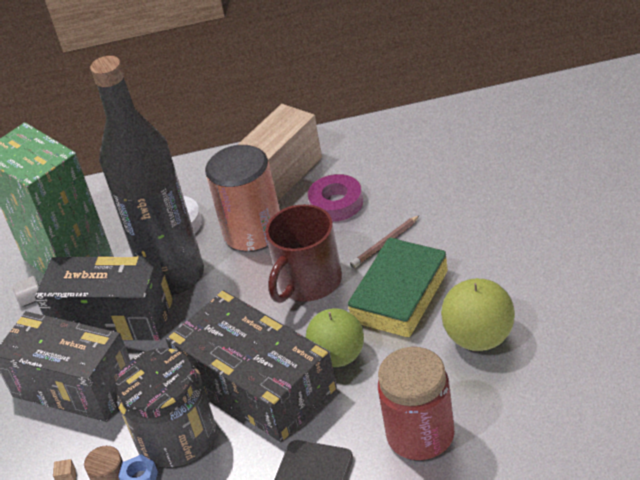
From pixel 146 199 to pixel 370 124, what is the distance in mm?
392

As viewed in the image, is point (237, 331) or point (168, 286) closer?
point (237, 331)

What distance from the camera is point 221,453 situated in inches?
48.00

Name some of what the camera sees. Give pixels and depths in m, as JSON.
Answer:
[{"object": "block", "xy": [64, 470], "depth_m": 1.210}, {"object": "plug", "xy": [26, 290], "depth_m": 1.409}]

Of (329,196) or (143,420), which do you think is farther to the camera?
(329,196)

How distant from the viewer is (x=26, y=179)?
4.318ft

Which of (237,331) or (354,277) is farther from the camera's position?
(354,277)

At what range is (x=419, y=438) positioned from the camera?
1147mm

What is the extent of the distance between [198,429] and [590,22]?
6.478 feet

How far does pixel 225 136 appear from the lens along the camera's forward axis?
2.75m

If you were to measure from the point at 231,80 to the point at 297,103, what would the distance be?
206mm

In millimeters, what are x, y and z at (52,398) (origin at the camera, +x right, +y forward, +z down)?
(-285, 1282, 169)

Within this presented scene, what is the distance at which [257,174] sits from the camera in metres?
1.36

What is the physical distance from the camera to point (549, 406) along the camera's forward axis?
1202 millimetres

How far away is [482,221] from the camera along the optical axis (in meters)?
1.41

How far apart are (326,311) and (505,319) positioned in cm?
18.7

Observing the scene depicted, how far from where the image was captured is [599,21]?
2867 mm

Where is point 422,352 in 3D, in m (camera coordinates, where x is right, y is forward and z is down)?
(0.098, 1.146, 0.107)
